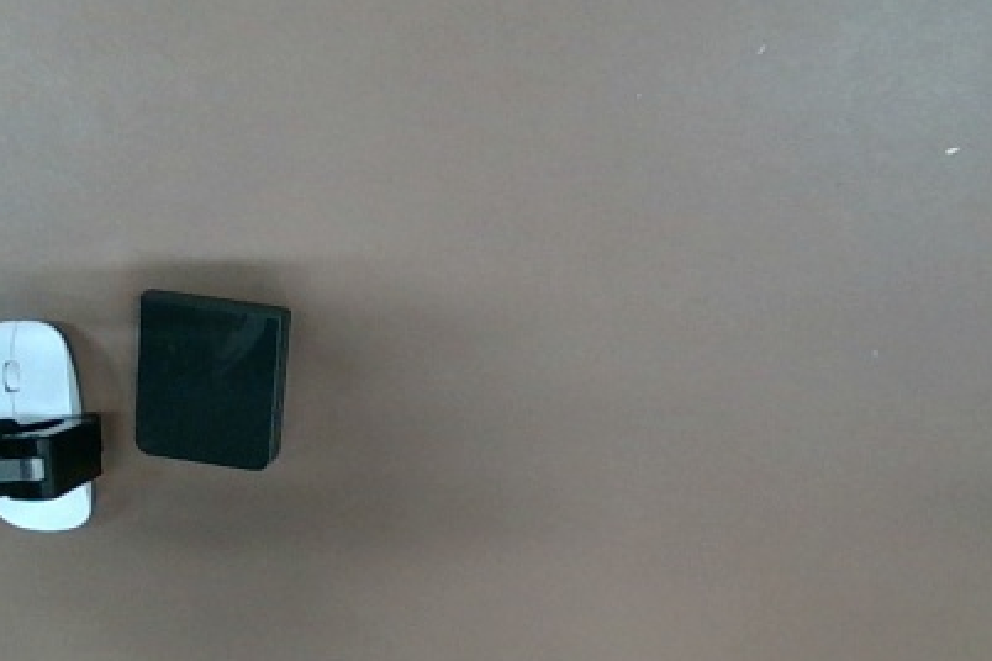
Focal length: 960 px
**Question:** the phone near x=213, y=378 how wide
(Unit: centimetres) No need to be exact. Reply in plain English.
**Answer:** The physical width of the phone near x=213, y=378 comes out to 7 cm.

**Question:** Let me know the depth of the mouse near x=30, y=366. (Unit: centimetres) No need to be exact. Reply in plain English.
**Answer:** In this image, the depth of the mouse near x=30, y=366 is roughly 48 cm.

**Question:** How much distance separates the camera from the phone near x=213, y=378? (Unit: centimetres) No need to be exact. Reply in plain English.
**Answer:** The phone near x=213, y=378 has a depth from the camera of 47 cm.

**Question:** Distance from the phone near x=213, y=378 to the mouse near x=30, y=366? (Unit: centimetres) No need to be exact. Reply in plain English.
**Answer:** Straight-line distance, the mouse near x=30, y=366 to the phone near x=213, y=378: 10 cm.

